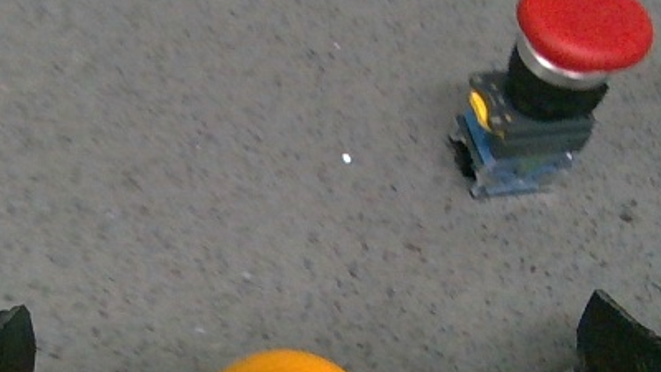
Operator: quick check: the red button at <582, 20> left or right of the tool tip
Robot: I'd say right.
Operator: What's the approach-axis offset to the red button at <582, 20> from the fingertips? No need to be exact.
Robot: Estimated 11 cm.
